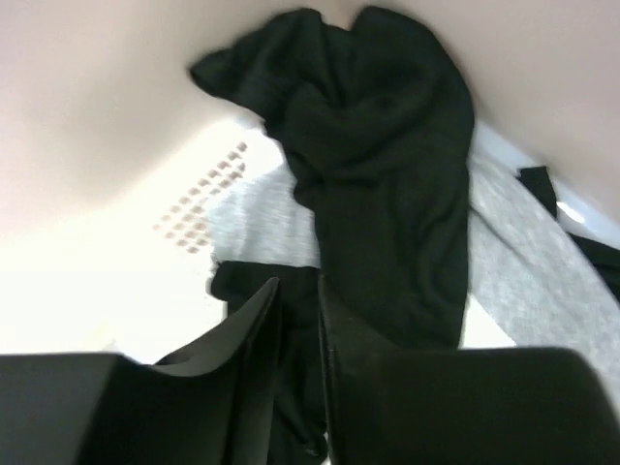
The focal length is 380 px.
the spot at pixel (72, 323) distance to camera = 35.8cm.
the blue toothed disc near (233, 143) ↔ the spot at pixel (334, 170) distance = Not in frame.
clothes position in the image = (378, 145)
